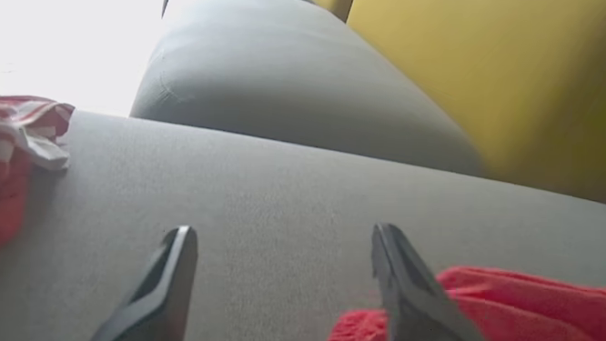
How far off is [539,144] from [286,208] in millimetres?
519

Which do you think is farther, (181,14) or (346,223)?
(181,14)

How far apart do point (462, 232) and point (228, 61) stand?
45.1 cm

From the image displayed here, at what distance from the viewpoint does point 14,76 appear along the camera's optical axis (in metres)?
1.198

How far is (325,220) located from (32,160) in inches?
8.24

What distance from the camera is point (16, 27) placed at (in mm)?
1507

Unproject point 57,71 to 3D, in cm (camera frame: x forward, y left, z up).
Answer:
(130.9, 74.7, 30.2)

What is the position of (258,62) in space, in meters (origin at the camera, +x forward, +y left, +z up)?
(0.716, 0.073, 0.174)

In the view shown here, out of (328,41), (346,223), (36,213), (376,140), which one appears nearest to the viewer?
(36,213)

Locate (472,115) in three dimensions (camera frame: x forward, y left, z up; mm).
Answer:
(817, -302, 99)

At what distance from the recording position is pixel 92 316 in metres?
0.215

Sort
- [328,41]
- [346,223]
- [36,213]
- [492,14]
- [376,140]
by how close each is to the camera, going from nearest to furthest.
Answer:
[36,213] → [346,223] → [376,140] → [492,14] → [328,41]

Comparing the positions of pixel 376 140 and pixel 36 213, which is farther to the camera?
pixel 376 140

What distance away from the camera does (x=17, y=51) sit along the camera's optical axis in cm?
134.6

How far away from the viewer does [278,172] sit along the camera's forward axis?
0.386 meters

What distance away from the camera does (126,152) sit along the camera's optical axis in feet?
1.153

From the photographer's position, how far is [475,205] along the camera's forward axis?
43.6 cm

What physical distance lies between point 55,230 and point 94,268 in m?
0.040

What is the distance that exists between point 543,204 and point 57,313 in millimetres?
472

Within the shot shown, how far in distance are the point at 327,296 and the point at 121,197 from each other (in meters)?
0.153

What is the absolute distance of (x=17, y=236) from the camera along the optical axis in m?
0.244

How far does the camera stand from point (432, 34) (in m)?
0.992
